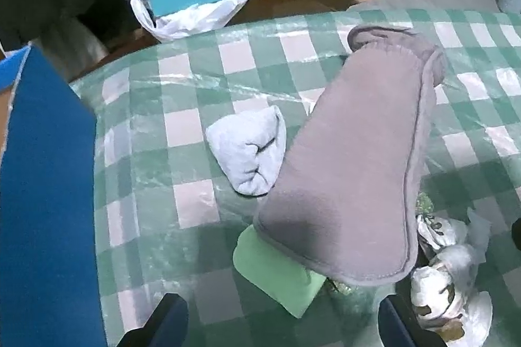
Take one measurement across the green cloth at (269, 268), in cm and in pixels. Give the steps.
Real size ≈ 6.5 cm
Opposite edges: (236, 245), (313, 299)
Size in the image = √((313 - 236)² + (299 - 245)²) = 94 px
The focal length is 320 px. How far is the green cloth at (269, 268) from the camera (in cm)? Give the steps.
Distance = focal length · real size / size in the image = 320 · 6.5 / 94 = 22.1 cm
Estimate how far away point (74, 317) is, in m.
0.170
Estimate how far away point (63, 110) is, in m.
0.201
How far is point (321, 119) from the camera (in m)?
0.211
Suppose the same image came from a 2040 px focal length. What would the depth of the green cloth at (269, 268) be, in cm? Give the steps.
Distance = focal length · real size / size in the image = 2040 · 6.5 / 94 = 141.1 cm
